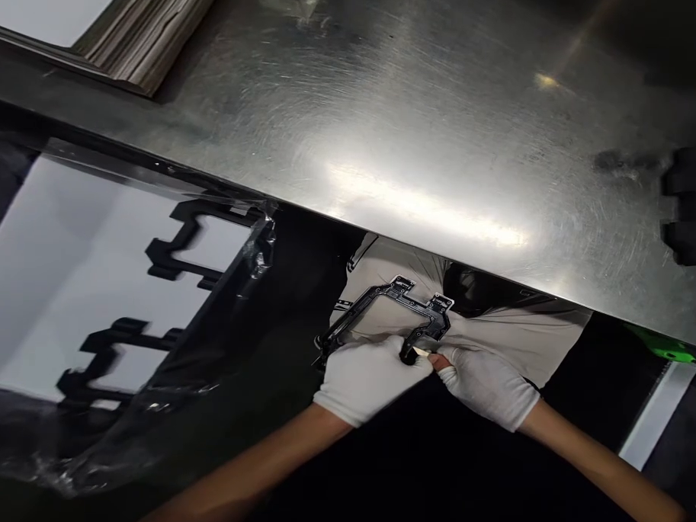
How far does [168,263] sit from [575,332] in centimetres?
69.0

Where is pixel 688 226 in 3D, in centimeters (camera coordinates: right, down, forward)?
(38.6, -5.6, 16.7)

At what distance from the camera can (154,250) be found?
532 millimetres

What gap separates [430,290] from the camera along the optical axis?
0.394 metres

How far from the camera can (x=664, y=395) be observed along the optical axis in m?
0.399

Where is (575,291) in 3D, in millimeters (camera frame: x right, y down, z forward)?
(252, 48, 216)

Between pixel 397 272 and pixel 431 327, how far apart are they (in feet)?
0.388

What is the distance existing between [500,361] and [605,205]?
282 mm

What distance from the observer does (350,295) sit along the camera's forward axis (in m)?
0.436

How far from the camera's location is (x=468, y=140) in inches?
9.26

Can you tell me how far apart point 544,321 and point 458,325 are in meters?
0.150

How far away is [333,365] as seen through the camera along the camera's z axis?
330 millimetres

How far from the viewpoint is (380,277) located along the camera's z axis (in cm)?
38.3

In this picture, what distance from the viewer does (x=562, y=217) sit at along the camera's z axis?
0.701 feet

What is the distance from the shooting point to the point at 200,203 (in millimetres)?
502

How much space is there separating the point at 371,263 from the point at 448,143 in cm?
23.9

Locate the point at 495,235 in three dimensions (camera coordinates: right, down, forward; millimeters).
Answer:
(148, -36, 230)

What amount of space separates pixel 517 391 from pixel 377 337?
212 millimetres
